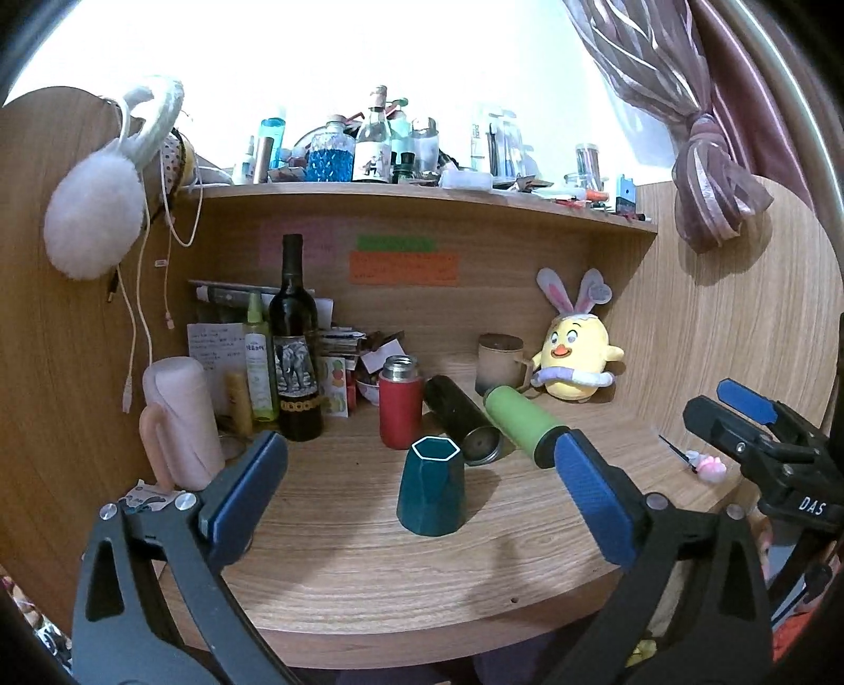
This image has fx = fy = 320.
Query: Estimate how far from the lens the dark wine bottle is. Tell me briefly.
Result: 0.408 m.
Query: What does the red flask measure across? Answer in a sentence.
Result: My estimate is 0.058 m.
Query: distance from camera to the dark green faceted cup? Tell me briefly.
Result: About 0.279 m.
